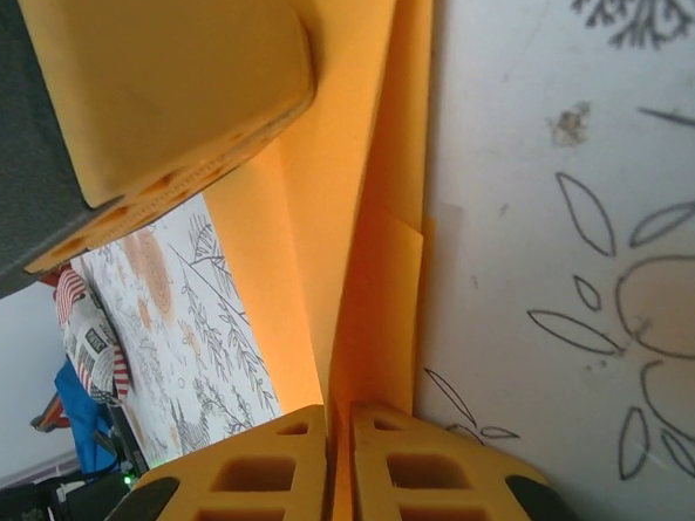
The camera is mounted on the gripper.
Which is further into the scene, point (314, 109) or point (118, 100)?
Answer: Point (314, 109) is farther.
More than 4.8 cm between the camera and point (267, 219)?
Answer: Yes
How far from the camera would you say point (322, 425) is? Give it in cm.
Answer: Point (322, 425) sits about 8.0 cm away.
What's the 3D distance point (267, 219) to point (314, 109)? Give it in cm.
Answer: roughly 3.5 cm
